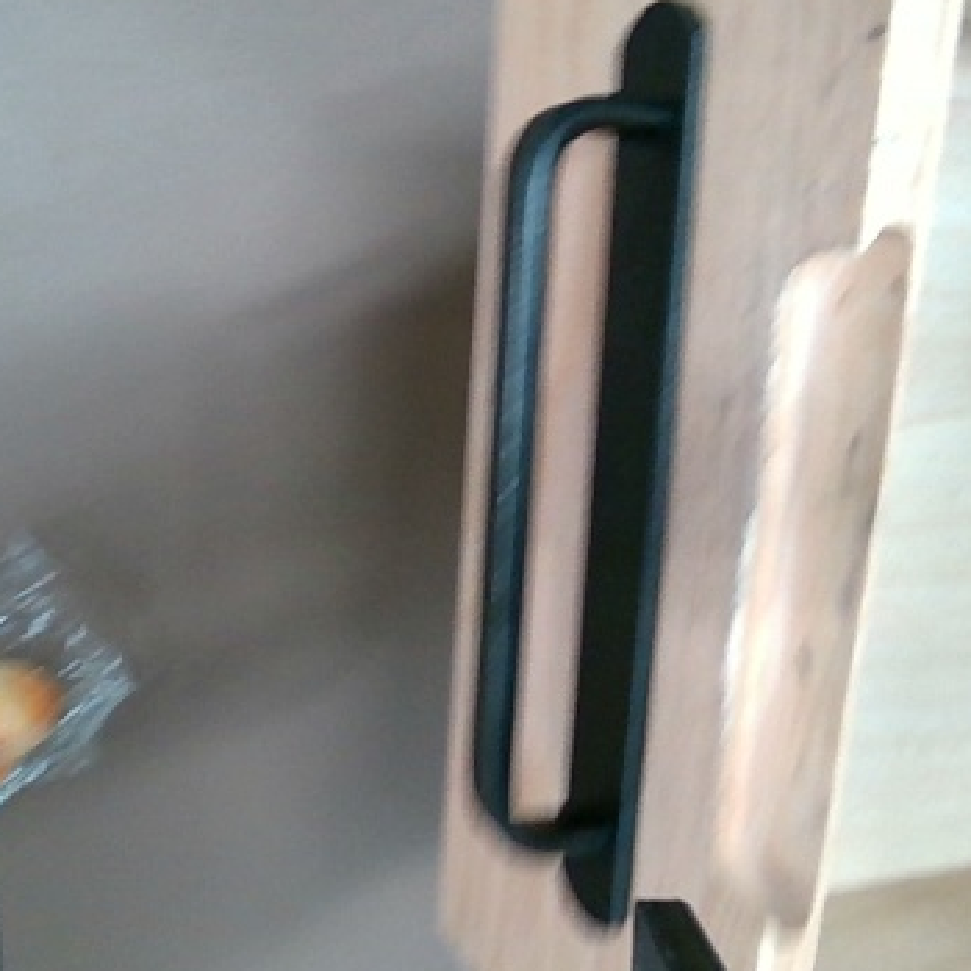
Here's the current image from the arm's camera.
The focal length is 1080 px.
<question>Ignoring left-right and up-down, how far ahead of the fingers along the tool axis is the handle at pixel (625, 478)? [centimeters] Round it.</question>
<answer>around 8 centimeters</answer>
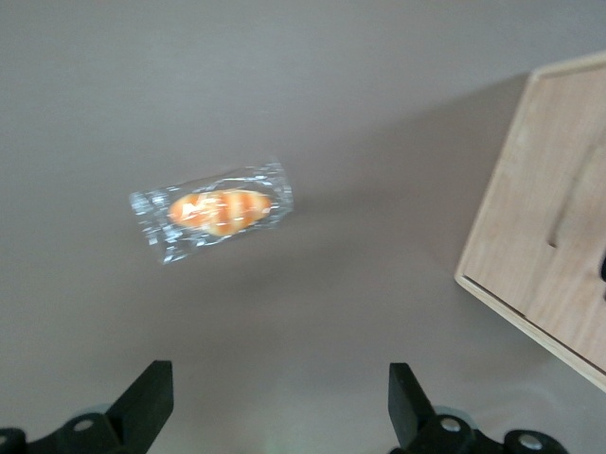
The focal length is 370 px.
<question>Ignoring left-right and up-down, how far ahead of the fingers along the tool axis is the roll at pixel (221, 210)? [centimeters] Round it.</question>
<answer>around 30 centimeters</answer>
